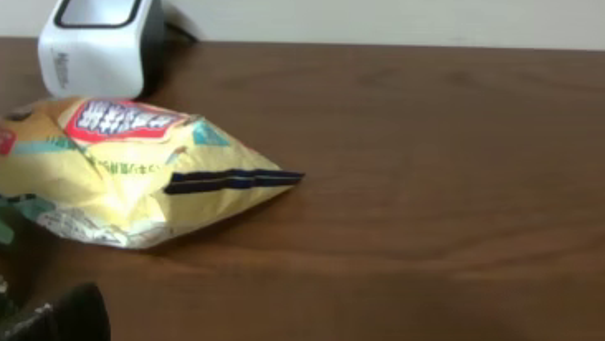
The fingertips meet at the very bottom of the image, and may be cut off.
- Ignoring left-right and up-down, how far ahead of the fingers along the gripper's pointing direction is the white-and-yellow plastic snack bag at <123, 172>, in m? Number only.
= 0.213
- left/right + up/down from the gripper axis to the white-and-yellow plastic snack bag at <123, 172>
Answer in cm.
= 15.2 to the left / 8.7 down
